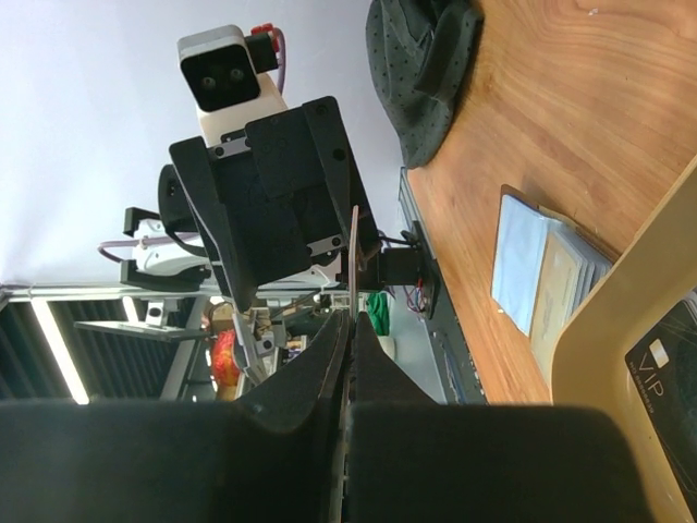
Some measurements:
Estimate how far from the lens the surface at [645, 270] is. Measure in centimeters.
Looks like 18.0 cm.
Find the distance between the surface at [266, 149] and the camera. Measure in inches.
It's roughly 11.8 in from the lens.
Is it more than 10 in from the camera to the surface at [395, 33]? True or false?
true
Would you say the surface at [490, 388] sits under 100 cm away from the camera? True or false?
true
